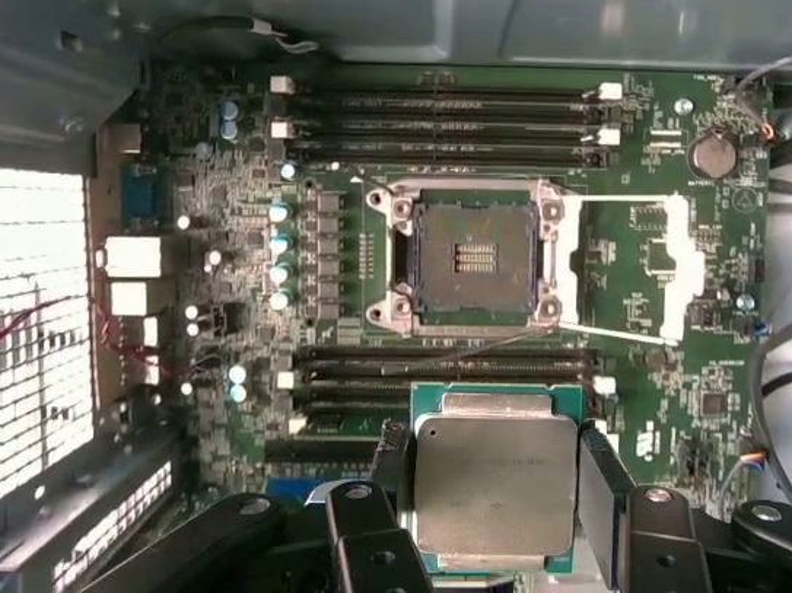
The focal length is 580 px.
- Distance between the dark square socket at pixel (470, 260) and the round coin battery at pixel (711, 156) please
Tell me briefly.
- The distance is about 125 mm.
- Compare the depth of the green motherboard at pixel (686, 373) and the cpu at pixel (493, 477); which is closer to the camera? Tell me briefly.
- Should be the cpu.
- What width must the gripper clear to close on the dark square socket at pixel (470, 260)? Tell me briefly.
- 58 mm, roughly.
